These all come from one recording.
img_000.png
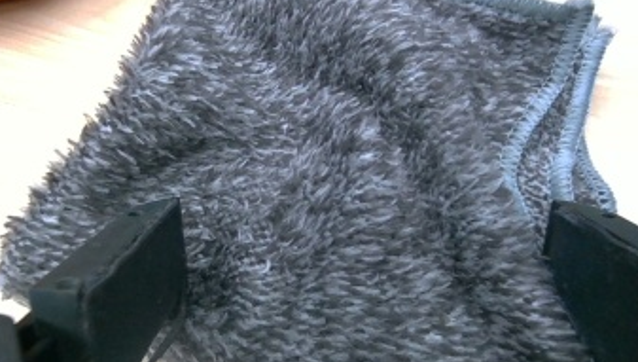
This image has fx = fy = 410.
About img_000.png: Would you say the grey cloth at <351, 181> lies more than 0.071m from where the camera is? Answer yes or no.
Yes
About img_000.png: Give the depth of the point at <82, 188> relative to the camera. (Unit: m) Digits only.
0.101
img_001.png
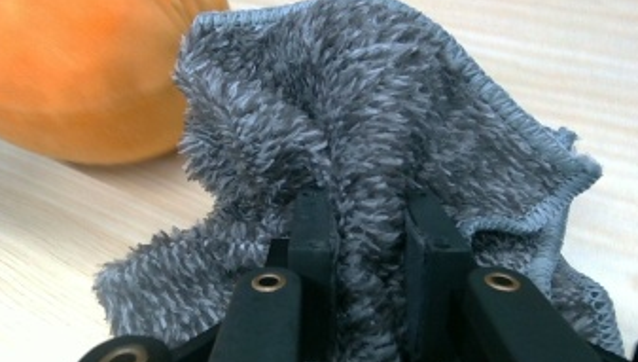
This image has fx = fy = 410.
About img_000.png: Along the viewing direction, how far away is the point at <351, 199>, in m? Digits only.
0.099
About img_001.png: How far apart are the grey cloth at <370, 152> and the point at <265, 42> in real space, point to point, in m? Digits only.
0.039
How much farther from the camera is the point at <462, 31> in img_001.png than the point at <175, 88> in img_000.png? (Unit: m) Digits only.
0.125
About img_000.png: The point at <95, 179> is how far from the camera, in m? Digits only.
0.102
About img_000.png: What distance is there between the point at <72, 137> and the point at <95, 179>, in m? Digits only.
0.056
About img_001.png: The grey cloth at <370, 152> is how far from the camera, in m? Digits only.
0.091
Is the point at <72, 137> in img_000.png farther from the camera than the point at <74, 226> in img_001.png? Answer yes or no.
No
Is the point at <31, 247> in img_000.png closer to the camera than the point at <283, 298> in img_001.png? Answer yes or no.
No
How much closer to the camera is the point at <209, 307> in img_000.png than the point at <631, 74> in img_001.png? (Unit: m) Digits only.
0.120
